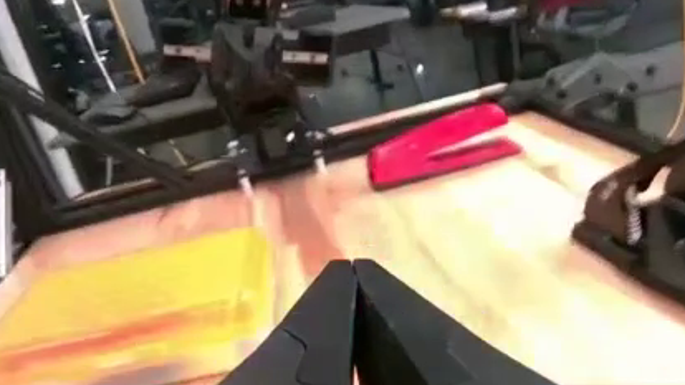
Prompt: Estimate the true distance between the spot at (x=460, y=286) and the spot at (x=609, y=285). Roughly is fine.
Response: 10cm or so.

Prompt: Looking at this photo, is the spot at (x=90, y=114) or the spot at (x=343, y=341) farther from where the picture was taken?
Response: The spot at (x=90, y=114), I'd say.

Prompt: i need the depth for the spot at (x=416, y=184)
Roughly is fine.
Response: About 62cm from the camera.

Prompt: Of the spot at (x=541, y=278) and the spot at (x=35, y=352), which one is farther from the camera?
Response: It would be the spot at (x=541, y=278).

Prompt: What is the depth value of the spot at (x=609, y=285)? Roughly is fine.
Response: The spot at (x=609, y=285) sits about 39cm away.

Prompt: Camera-to-spot at (x=460, y=286) range? Roughly is fine.
Response: 42cm.

Prompt: If you stretched a string from the spot at (x=90, y=114) straight to the spot at (x=416, y=184), how long would it be? Roughly is fine.
Response: Around 76cm, point to point.

